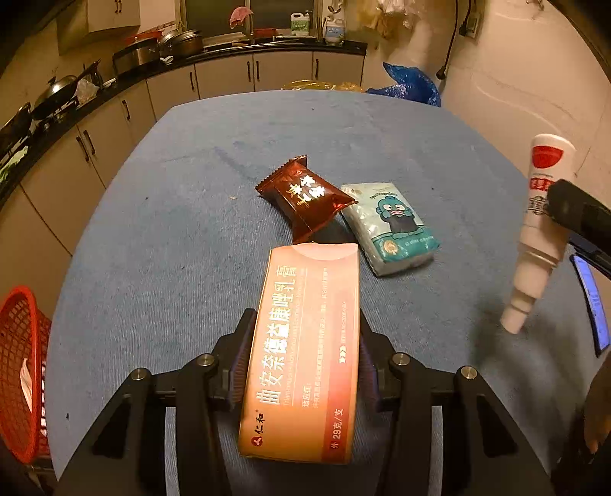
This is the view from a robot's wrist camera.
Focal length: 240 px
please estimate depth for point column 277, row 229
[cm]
Approximately 17.2 cm.
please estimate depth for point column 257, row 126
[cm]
Approximately 28.8 cm.
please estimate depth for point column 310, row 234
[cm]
Approximately 15.7 cm.
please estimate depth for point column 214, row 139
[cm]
Approximately 26.4 cm.
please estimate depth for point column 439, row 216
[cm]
Approximately 19.2 cm.
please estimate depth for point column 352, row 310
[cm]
Approximately 10.0 cm.
